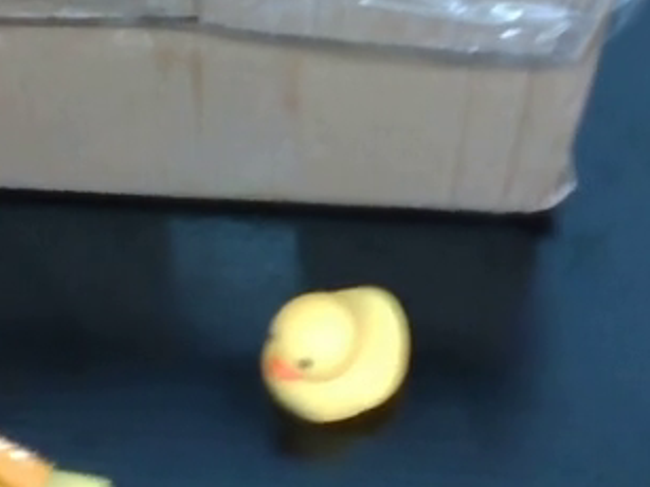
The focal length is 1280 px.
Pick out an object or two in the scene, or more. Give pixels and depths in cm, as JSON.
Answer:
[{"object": "yellow rubber duck", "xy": [337, 354], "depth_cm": 42.3}]

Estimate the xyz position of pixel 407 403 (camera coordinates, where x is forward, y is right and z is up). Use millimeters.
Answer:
(451, 28, -56)

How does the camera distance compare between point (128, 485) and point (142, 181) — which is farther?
point (142, 181)

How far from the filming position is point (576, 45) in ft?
1.365

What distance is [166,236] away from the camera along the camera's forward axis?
0.494 meters

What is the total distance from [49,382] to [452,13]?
0.188 m

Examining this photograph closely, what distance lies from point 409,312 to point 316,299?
2.30 inches

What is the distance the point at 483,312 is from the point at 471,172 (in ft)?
0.170

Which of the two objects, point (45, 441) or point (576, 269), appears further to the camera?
point (576, 269)

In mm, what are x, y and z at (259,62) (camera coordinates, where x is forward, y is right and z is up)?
(439, -22, 62)

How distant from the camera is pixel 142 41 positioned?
1.421 ft

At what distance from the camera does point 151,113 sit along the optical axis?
0.463 metres

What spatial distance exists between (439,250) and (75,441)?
0.156 meters

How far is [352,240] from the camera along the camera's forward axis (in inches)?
19.54

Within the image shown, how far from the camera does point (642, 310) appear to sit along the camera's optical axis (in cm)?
48.0

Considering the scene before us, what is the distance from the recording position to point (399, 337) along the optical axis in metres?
0.445

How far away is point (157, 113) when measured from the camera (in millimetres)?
463
